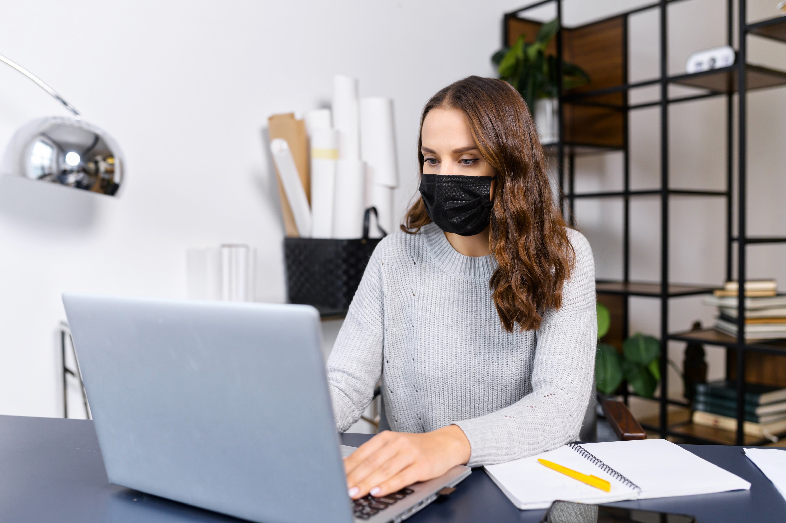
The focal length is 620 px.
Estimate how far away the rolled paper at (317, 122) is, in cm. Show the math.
Opposite edges: (305, 124), (331, 118)
Actual span ≈ 9.0 cm
Span in pixels = sqrt((331 - 305)^2 + (124 - 118)^2) = 27 px
Depth = focal length * actual span / span in pixels = 620 * 9.0 / 27 = 206.7 cm
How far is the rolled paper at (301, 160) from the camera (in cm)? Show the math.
Opposite edges: (277, 113), (298, 236)
Actual span ≈ 39.9 cm
Span in pixels = sqrt((298 - 277)^2 + (236 - 113)^2) = 125 px
Depth = focal length * actual span / span in pixels = 620 * 39.9 / 125 = 197.9 cm
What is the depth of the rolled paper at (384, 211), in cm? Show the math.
Opposite edges: (376, 183), (376, 237)
Actual span ≈ 18.2 cm
Span in pixels = 237 - 183 = 54 px
Depth = focal length * actual span / span in pixels = 620 * 18.2 / 54 = 209.0 cm
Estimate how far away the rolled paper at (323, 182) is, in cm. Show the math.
Opposite edges: (324, 127), (324, 238)
Actual span ≈ 35.1 cm
Span in pixels = 238 - 127 = 111 px
Depth = focal length * actual span / span in pixels = 620 * 35.1 / 111 = 196.1 cm
